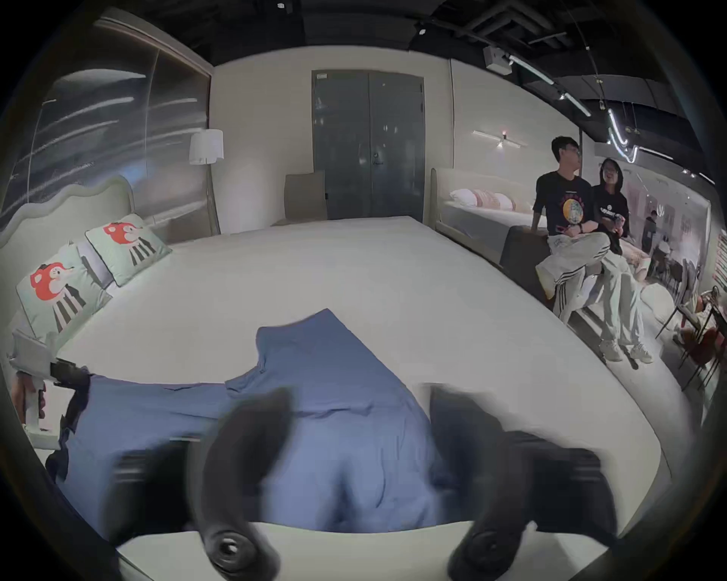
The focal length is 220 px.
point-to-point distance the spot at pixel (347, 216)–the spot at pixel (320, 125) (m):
1.24
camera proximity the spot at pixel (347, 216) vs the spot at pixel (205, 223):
spot at pixel (205, 223)
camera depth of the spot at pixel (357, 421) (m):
0.21
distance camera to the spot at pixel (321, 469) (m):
0.16
